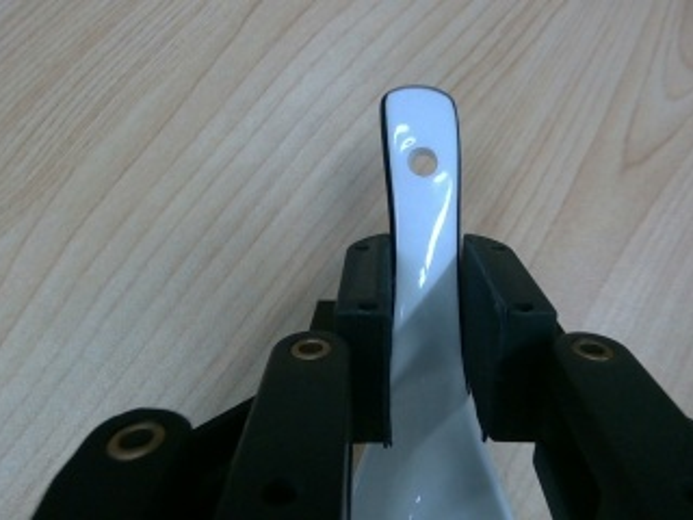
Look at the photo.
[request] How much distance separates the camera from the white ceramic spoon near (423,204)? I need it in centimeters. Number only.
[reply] 9.6
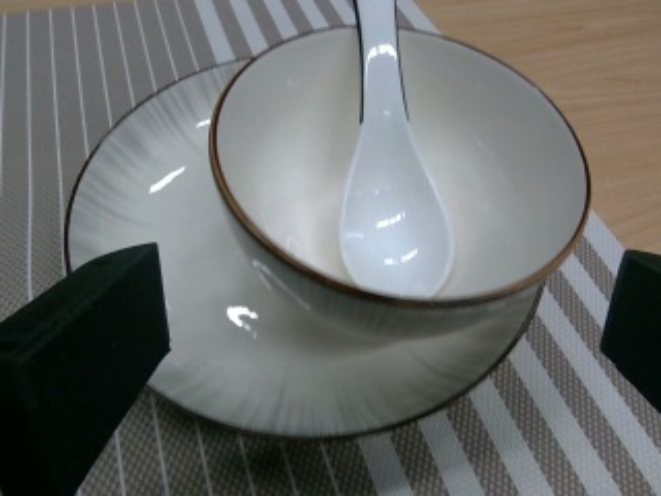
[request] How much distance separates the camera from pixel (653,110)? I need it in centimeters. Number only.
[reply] 27.0
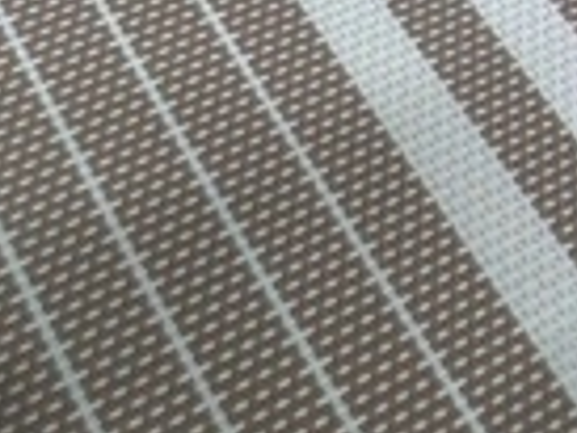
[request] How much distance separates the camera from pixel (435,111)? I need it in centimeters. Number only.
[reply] 12.4
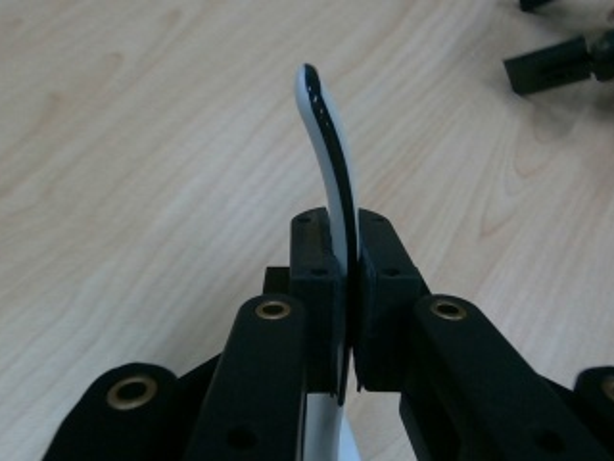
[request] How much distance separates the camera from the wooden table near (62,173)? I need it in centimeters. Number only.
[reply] 19.9
